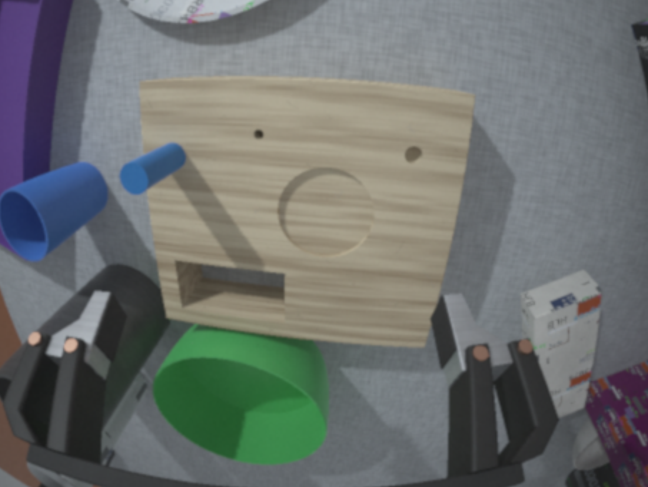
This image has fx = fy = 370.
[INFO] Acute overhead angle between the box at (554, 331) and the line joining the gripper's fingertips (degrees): 69
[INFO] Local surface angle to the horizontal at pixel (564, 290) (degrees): 90
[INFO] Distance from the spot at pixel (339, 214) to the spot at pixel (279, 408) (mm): 196
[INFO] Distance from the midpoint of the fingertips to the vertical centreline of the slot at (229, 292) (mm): 62
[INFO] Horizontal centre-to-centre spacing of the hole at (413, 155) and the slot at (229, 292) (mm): 121
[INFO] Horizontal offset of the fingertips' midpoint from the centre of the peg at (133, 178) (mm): 71
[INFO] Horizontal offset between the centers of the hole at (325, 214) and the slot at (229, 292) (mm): 72
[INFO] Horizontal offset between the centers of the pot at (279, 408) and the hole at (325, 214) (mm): 153
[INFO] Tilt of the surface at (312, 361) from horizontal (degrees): 83
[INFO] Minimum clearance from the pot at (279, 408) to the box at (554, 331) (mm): 141
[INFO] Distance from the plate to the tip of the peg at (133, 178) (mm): 38
